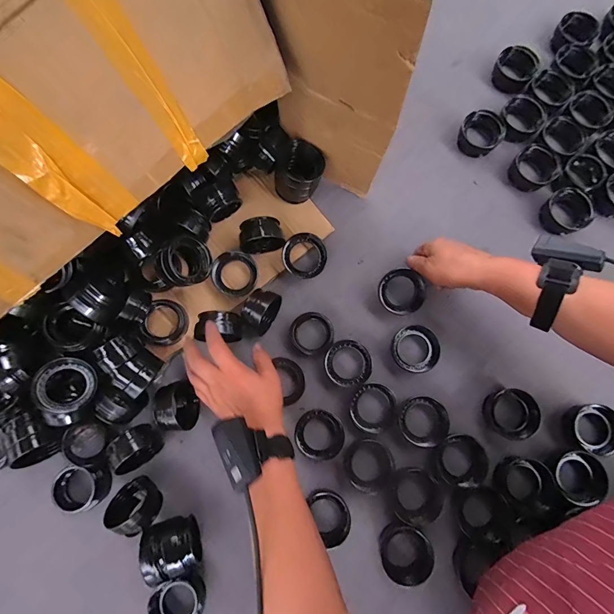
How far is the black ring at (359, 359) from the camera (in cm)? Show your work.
Edge pixels: (323, 363), (372, 363)
True size ≈ 7.3 cm
Apparent size = 372 − 323 = 49 px
Focal length ≈ 350 px
Distance from the camera = focal length × true size / apparent size = 350 × 7.3 / 49 = 52.1 cm
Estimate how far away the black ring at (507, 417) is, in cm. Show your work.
Edge pixels: (482, 414), (541, 414)
True size ≈ 8.4 cm
Apparent size = 541 − 482 = 59 px
Distance from the camera = focal length × true size / apparent size = 350 × 8.4 / 59 = 49.8 cm
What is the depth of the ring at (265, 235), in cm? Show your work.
Edge pixels: (239, 239), (285, 239)
True size ≈ 7.1 cm
Apparent size = 285 − 239 = 46 px
Distance from the camera = focal length × true size / apparent size = 350 × 7.1 / 46 = 54.0 cm
